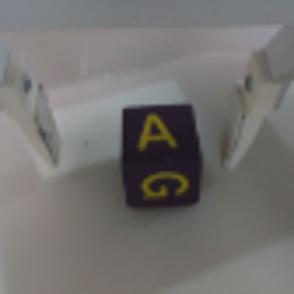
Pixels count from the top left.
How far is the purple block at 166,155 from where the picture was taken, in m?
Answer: It's about 0.154 m away.
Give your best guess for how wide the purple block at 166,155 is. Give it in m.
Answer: I'd say 0.031 m.
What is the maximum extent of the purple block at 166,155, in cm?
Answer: 4.5 cm end to end.
